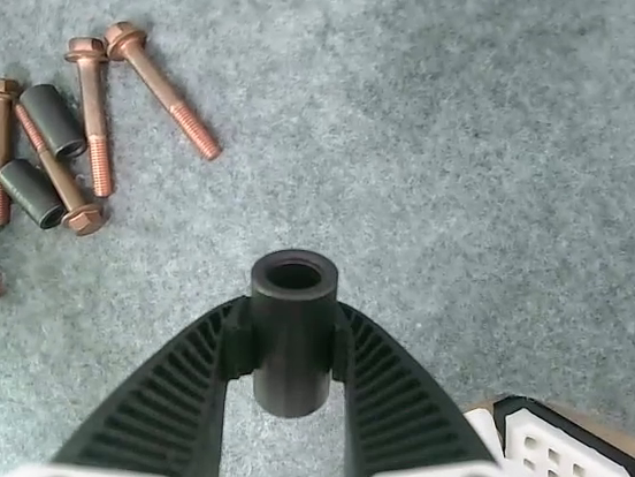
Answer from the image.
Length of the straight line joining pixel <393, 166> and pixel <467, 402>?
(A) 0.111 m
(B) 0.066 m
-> (A) 0.111 m
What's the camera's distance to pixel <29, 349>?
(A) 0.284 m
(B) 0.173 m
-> (A) 0.284 m
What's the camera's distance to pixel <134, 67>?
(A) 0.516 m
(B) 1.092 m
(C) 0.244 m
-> (C) 0.244 m
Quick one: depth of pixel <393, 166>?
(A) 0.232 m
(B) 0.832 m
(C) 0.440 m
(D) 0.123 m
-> (A) 0.232 m
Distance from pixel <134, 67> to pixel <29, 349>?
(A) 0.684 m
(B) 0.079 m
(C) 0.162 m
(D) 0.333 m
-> (C) 0.162 m
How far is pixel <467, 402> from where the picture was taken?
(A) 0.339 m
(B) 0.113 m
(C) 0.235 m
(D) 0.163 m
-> (C) 0.235 m
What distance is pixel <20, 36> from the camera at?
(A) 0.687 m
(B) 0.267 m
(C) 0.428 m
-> (B) 0.267 m
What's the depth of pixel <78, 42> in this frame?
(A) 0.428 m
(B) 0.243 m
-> (B) 0.243 m
